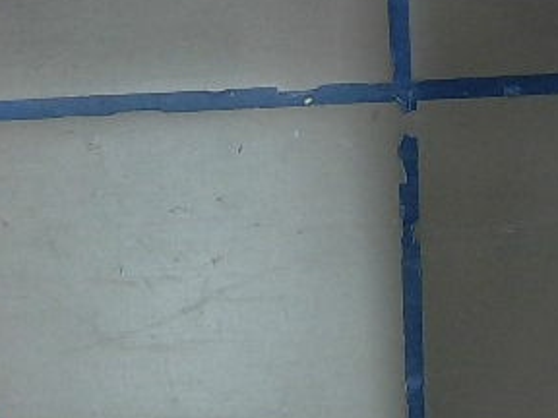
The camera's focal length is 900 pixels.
What distance is point 229,10 from the camera at? (in millimeters)
Answer:
437 mm
distance camera point 425,215
(in millimeters)
Answer:
453 mm
What is the distance between the camera and point 279,316? (in millimeters)
Answer:
470 mm
What is the distance between the camera and point 117,151? (in millimeters)
Answer:
456 mm
Camera distance of point 369,51? (in millimeters)
Answer:
436 mm
how far is point 425,215 from point 117,151 in real life
(in millimeters)
Answer:
158 mm
What's the depth to point 460,405? (in millimeters)
Answer:
474 mm
How far into the scene is point 396,149, counting from the camera? (in millimeters)
Answer:
446 mm
